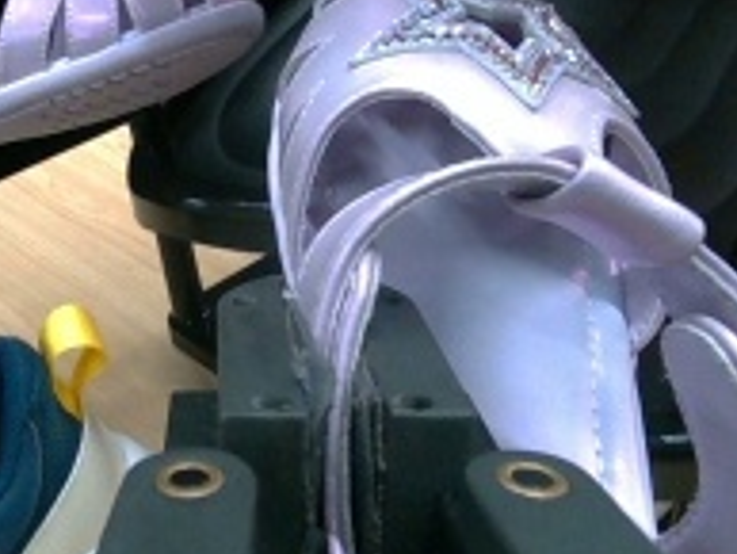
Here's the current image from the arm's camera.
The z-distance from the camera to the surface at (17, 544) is 9.2 in.
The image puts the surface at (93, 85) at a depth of 9.4 in.
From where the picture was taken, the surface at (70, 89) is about 9.3 in away.
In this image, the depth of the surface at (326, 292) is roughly 4.0 in.
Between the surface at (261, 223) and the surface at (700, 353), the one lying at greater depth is the surface at (261, 223).
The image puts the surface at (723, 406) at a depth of 4.7 in.
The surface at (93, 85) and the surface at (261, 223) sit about 3.1 in from each other.
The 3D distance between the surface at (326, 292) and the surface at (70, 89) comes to 6.6 in.
